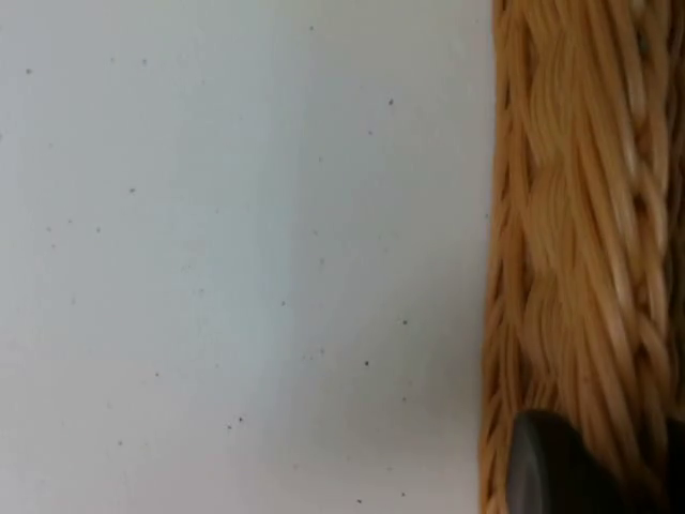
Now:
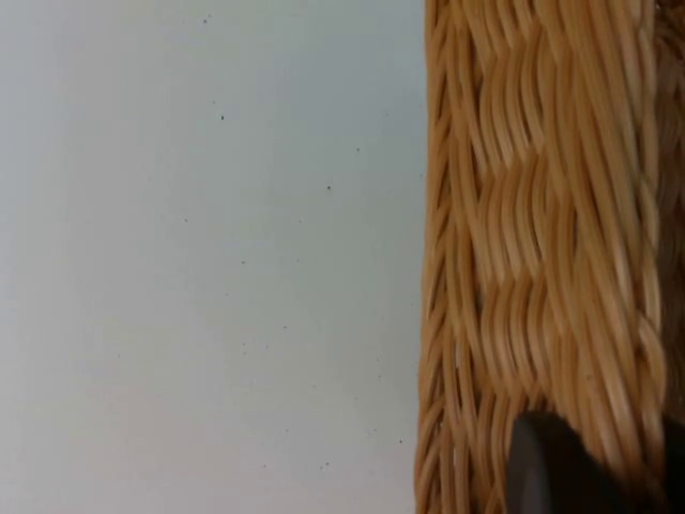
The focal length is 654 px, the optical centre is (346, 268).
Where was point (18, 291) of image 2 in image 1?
out of view
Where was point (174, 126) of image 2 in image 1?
out of view
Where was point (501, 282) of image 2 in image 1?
moved
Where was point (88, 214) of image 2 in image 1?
out of view
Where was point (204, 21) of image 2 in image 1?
out of view
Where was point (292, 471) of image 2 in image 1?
[175, 439]
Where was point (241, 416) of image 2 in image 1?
[59, 358]
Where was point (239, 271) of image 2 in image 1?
[16, 87]
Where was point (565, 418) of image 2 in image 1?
on the gripper
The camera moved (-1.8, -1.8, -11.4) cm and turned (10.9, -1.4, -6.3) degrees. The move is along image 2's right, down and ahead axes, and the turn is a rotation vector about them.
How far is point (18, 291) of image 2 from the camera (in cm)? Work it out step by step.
Same point in image 1: out of view, so can't triangulate
Estimated depth ≈ 22.0 cm
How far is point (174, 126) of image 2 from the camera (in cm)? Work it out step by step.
Same point in image 1: out of view, so can't triangulate
Estimated depth ≈ 25.3 cm
